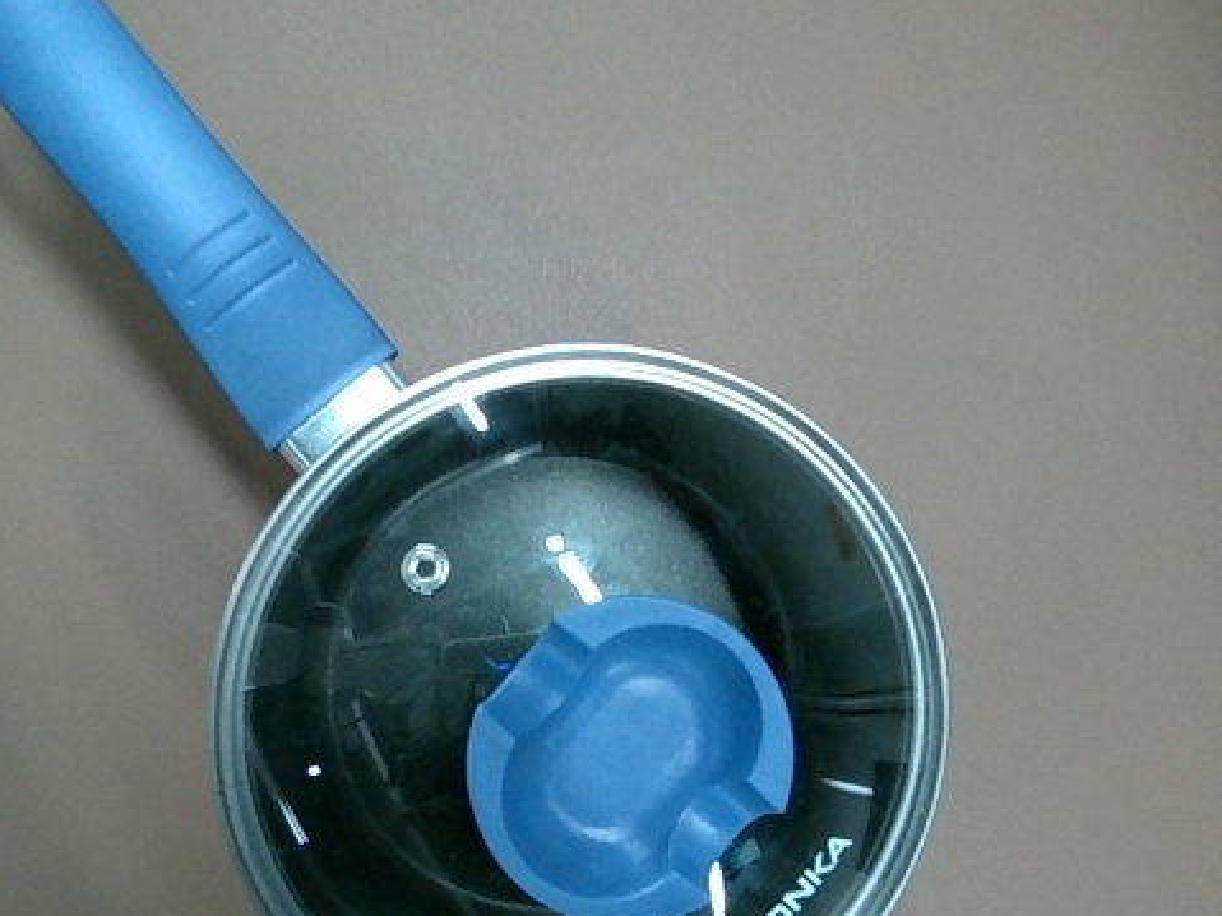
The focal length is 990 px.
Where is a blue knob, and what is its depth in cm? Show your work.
Pixel: (626, 761)
Edges: (524, 888), (736, 630)
Apparent size = sqrt((736 - 524)**2 + (888 - 630)**2) = 334 px
Physical size ~ 6.0 cm
Depth = focal length * physical size / apparent size = 990 * 6.0 / 334 = 17.8 cm
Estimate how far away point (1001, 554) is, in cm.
32.7
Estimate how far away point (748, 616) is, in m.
0.307
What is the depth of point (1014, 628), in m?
0.328
